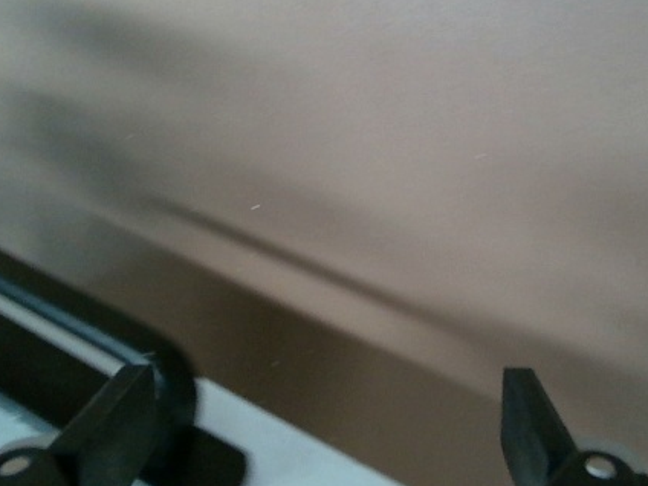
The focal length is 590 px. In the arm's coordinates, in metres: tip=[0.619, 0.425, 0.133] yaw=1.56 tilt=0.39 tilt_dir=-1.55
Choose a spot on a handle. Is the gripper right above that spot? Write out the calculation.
Handle: at (35, 317)
Where the gripper would land: (454, 254)
Offset right in the picture ≈ -0.107 m
Offset up in the picture ≈ 0.005 m (measured parallel to the ground, though from here the point appears below the landing spot)
Picture right, in the arm's axes = (cos(yaw), sin(yaw)) = (cos(1.56), sin(1.56)) = (0.011, 1.000)
Picture up, in the arm's axes = (-sin(yaw), cos(yaw)) = (-1.000, 0.011)
Move = offset right * picture right + offset up * picture up = -0.107 * (0.011, 1.000) + 0.005 * (-1.000, 0.011) = (-0.006, -0.107) m
Target = tip + move = (0.619, 0.425) + (-0.006, -0.107) = (0.613, 0.318) m
Length of the move = sqrt((-0.006)^2 + (-0.107)^2) = 0.107 m
Lined up (within 0.02 m)? 0.107 >= 0.02, so no
